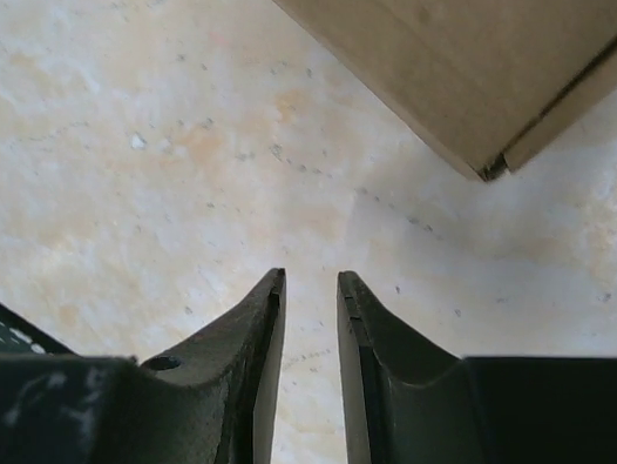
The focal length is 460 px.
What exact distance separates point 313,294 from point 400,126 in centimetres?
8.4

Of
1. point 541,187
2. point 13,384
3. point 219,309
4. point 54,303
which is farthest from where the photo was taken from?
point 54,303

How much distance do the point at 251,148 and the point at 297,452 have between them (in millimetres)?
163

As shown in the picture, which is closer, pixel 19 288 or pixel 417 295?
pixel 417 295

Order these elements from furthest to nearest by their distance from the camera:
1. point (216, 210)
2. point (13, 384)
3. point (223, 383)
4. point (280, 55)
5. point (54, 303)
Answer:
point (54, 303) → point (216, 210) → point (280, 55) → point (223, 383) → point (13, 384)

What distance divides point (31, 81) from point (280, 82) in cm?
14.7

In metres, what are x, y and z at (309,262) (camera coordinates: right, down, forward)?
(0.000, 0.013, 0.201)

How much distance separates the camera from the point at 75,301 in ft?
0.94

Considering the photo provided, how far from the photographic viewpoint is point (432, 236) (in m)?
0.17

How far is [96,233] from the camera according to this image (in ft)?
0.84

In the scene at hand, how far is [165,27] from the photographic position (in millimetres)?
191

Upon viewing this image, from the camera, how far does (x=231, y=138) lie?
19.6 centimetres

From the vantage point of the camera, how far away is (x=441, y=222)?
0.555ft

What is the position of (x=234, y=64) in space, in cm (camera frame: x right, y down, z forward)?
(-3.0, -6.7, 18.3)

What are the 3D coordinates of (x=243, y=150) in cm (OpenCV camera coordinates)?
(-2.8, -3.4, 19.5)

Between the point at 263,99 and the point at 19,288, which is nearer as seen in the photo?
the point at 263,99

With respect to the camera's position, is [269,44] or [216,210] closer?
[269,44]

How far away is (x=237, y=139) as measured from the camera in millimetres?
195

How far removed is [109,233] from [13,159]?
7.6cm

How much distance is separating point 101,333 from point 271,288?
0.673 ft

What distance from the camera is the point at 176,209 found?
0.22m

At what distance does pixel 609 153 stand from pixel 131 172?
0.20 m

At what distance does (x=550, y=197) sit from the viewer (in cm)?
15.0
